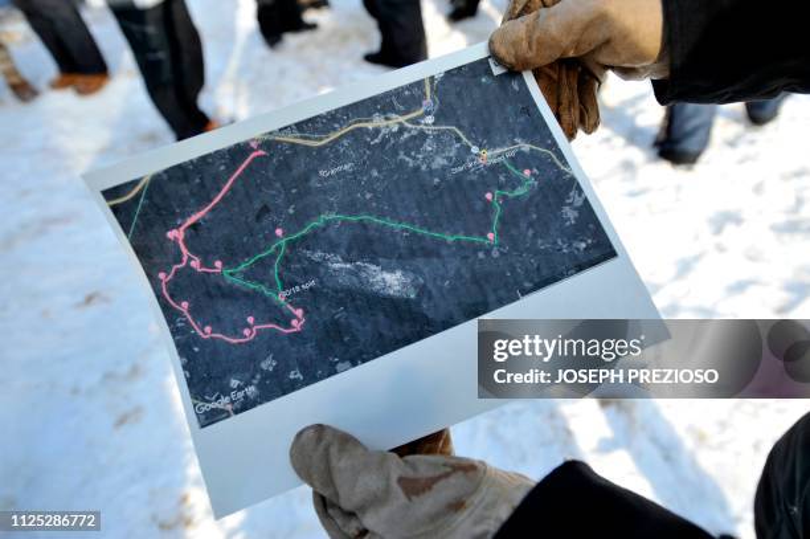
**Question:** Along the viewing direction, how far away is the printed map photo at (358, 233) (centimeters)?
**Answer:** approximately 35.7 cm

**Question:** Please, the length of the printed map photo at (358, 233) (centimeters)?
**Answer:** approximately 26.2 cm

